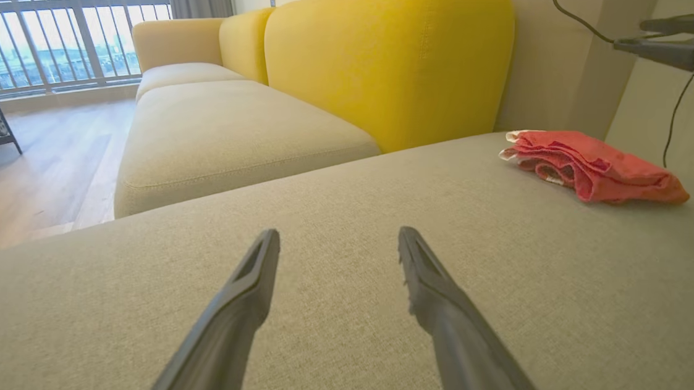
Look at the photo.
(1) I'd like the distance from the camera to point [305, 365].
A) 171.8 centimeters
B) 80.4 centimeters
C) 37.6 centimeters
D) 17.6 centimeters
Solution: D
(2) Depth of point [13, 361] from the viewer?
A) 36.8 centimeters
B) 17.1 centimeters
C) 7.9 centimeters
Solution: B
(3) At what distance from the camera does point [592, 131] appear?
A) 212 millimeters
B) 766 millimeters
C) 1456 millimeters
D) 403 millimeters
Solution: B
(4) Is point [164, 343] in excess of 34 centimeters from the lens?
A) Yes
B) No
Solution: B
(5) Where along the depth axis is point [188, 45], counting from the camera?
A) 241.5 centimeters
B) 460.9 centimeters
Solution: A
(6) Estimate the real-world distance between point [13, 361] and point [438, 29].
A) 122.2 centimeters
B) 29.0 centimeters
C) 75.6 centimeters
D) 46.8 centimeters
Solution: C
